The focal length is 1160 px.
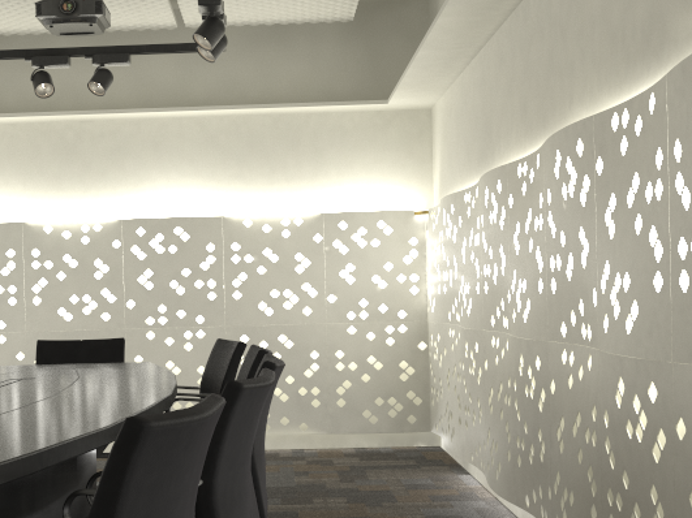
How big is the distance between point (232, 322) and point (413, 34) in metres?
2.03

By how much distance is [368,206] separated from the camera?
23.0ft

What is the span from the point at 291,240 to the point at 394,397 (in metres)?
1.11

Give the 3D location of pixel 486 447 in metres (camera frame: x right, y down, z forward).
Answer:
(0.60, 0.81, 5.02)

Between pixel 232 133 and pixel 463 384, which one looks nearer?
pixel 463 384

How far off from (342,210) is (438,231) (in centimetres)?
79

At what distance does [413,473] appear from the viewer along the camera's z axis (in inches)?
234

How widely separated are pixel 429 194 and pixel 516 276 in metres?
2.73

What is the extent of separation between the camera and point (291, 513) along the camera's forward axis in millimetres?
4880

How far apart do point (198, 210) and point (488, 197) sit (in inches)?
101

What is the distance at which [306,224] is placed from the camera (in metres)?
6.84

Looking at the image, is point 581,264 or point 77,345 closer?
point 581,264

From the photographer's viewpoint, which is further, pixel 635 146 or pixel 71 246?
pixel 71 246

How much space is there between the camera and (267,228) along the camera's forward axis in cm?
696

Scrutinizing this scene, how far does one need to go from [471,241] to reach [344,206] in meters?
1.40

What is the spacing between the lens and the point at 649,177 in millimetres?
2858

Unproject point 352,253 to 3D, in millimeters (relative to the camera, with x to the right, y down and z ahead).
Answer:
(35, -33, 6836)

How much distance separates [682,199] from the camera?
2.62m

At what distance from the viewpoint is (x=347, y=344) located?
6833mm

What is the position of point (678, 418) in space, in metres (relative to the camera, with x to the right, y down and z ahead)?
(0.74, 0.36, 2.67)

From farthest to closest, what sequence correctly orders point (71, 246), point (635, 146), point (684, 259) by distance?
point (71, 246), point (635, 146), point (684, 259)

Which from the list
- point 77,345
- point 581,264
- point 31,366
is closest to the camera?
point 581,264

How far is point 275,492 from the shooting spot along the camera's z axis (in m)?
5.41
